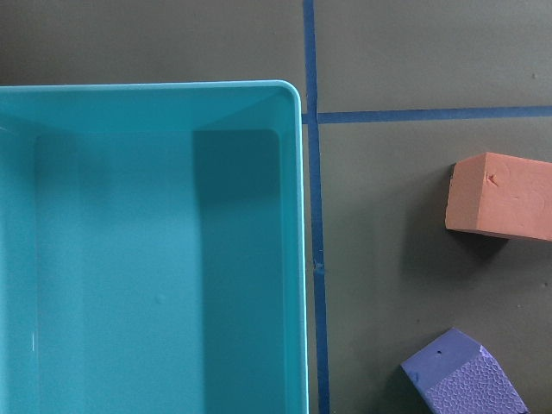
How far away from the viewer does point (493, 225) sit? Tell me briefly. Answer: The image puts point (493, 225) at a depth of 31.0 cm.
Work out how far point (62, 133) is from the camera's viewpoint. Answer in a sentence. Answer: Seen from the camera, point (62, 133) lies at a depth of 35.9 cm.
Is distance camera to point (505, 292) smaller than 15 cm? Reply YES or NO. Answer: NO.
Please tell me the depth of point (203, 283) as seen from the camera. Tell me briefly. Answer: Point (203, 283) appears at a camera distance of 36.2 cm.
